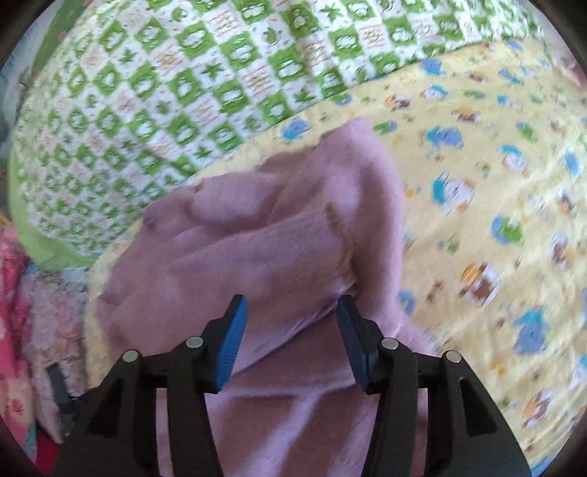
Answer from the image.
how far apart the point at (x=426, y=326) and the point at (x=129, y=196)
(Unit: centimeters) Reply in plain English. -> Looks like 44.4 centimetres.
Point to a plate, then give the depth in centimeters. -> This image doesn't seem to have a plate in it.
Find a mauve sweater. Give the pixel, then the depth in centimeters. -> (x=256, y=257), 15.8 centimetres
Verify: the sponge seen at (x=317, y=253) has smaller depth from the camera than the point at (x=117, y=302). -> The camera can't see the sponge from here.
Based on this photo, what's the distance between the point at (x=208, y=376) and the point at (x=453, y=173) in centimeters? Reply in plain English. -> It comes to 19.8 centimetres.
